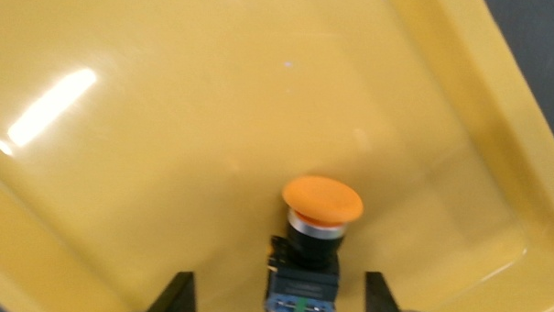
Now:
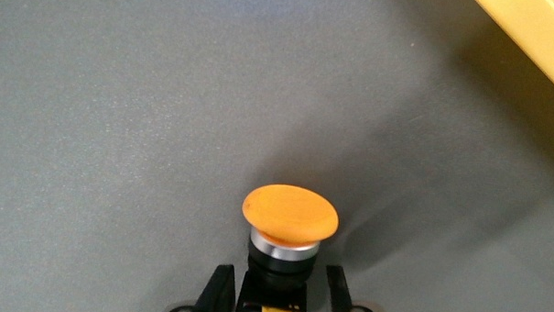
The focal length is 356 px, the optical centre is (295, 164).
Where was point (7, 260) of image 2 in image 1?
out of view
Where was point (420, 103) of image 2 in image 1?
out of view
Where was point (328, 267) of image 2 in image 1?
on the gripper
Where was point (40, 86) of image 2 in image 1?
out of view
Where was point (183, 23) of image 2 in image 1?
out of view
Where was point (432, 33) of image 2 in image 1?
out of view
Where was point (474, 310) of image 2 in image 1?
out of view
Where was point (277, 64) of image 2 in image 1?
out of view
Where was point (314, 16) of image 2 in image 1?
out of view
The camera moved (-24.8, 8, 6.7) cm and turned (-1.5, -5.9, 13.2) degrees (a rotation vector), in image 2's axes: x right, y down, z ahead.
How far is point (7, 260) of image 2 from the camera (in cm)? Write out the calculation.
In image 1: out of view, so can't triangulate
Depth by eye ≈ 17.6 cm
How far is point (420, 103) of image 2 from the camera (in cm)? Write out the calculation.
In image 1: out of view, so can't triangulate
Depth by eye ≈ 14.6 cm
